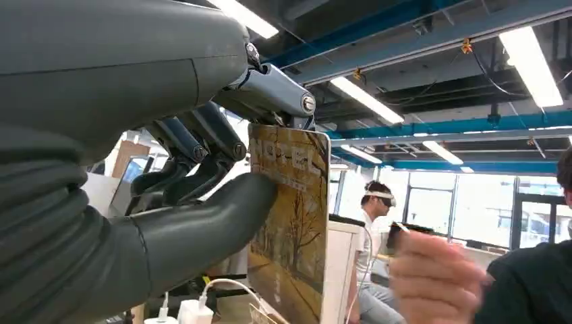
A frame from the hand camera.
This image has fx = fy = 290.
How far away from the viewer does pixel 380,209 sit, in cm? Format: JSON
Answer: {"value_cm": 193.0}
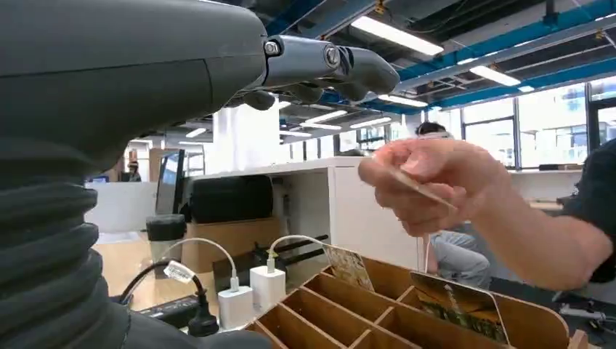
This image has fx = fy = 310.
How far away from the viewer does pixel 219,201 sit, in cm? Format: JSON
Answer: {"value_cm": 75.4}
